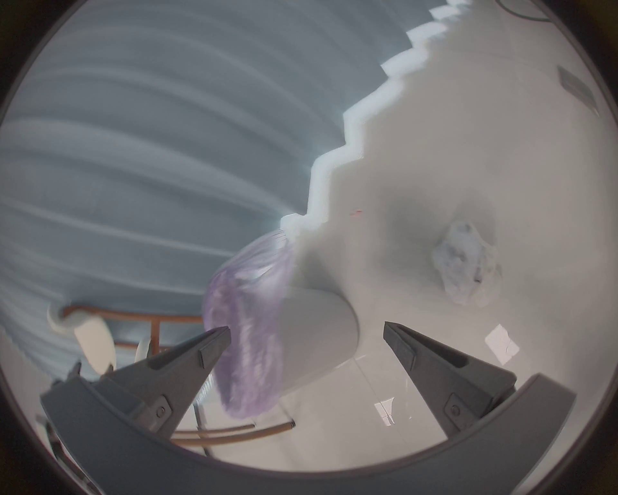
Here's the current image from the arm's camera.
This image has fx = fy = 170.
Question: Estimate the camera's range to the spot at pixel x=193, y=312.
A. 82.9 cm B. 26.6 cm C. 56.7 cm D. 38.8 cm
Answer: C. 56.7 cm

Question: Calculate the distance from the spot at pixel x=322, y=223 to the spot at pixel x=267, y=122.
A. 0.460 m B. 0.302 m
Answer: B. 0.302 m

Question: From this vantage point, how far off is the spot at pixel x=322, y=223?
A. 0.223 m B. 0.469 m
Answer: B. 0.469 m

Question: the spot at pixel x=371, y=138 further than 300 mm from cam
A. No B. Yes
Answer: B. Yes

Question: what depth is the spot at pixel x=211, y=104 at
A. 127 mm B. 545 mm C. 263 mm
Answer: C. 263 mm

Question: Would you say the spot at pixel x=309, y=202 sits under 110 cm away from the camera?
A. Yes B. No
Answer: A. Yes

